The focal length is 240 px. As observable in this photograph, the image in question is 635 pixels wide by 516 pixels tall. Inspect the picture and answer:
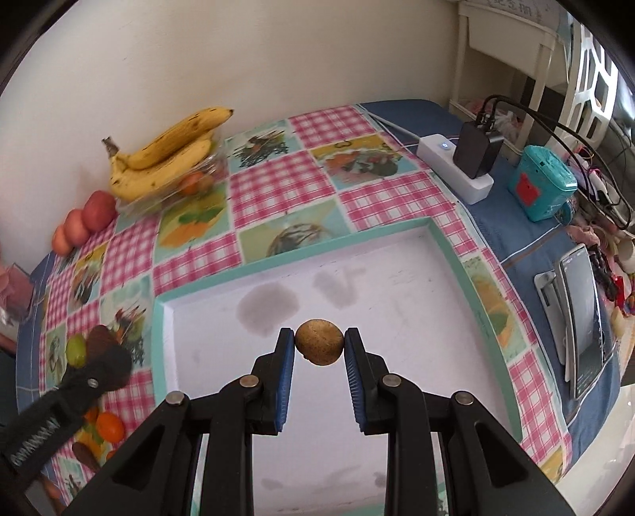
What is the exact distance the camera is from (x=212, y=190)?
12.41 inches

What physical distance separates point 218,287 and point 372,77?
0.47 meters

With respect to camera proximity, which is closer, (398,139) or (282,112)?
(398,139)

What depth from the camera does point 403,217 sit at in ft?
0.81

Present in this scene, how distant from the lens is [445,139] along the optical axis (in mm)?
278

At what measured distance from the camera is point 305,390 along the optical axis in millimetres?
184

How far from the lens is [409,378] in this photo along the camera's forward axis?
0.18m

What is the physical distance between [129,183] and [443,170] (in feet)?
1.41

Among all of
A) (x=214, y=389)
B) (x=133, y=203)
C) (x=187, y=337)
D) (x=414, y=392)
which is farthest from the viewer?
(x=133, y=203)

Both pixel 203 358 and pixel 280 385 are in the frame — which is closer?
pixel 280 385

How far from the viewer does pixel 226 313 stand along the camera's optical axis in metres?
0.22

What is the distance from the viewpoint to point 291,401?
0.18 metres

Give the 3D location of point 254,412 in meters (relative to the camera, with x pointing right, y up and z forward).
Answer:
(-0.019, -0.043, 0.065)

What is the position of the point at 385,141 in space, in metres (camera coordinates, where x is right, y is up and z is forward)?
(0.107, 0.202, 0.325)

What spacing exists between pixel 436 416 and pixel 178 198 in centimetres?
38.7

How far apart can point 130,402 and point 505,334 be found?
40.7 cm

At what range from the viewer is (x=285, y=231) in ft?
0.84
